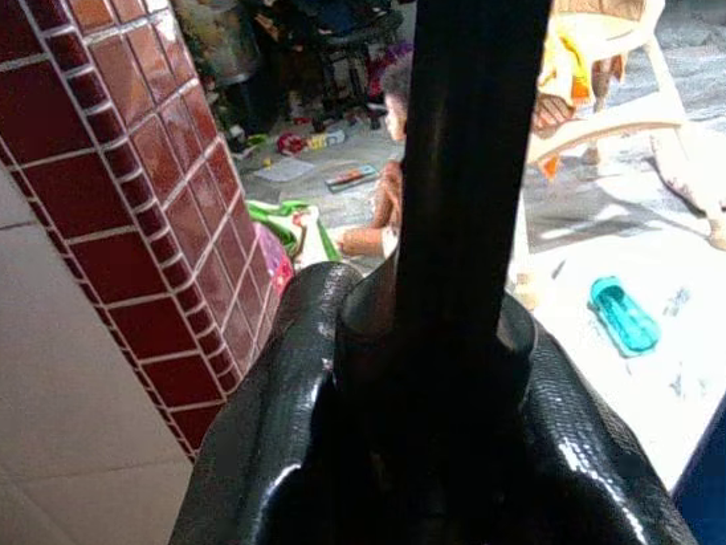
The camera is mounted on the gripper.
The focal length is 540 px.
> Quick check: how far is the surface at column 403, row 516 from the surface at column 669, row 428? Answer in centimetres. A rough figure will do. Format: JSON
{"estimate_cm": 101}
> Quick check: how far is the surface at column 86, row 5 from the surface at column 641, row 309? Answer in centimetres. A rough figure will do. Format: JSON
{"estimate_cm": 109}
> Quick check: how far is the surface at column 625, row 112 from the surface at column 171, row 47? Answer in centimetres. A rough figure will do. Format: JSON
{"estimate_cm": 109}
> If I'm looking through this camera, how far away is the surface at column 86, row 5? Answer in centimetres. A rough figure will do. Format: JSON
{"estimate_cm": 30}
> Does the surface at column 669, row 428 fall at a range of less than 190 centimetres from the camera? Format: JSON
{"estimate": true}
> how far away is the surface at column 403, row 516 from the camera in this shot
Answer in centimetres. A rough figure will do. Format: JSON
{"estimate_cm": 6}
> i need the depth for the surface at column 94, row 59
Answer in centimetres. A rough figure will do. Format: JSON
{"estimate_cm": 30}
